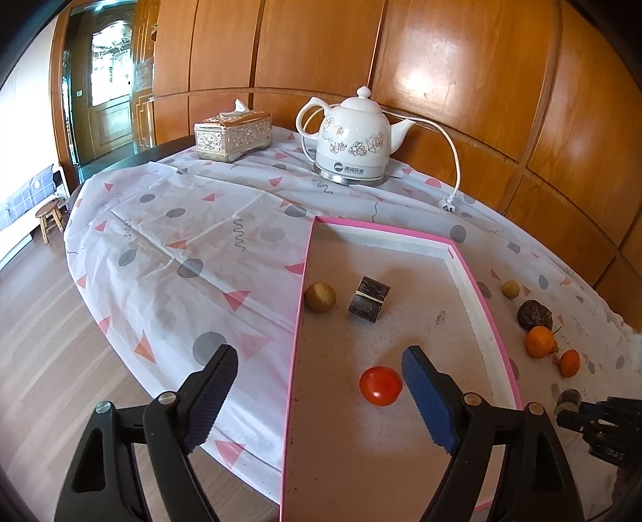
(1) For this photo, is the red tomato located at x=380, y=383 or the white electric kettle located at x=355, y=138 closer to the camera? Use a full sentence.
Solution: Of the red tomato located at x=380, y=383 and the white electric kettle located at x=355, y=138, the camera is closer to the red tomato.
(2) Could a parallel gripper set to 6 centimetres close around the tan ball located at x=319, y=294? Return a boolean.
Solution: True
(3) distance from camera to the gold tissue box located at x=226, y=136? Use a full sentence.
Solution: From the lens, the gold tissue box located at x=226, y=136 is about 43.3 centimetres away.
